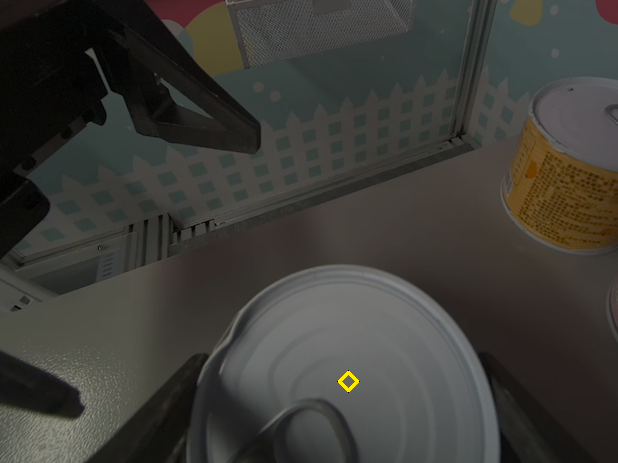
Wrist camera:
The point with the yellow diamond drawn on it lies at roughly 8 cm from the camera.
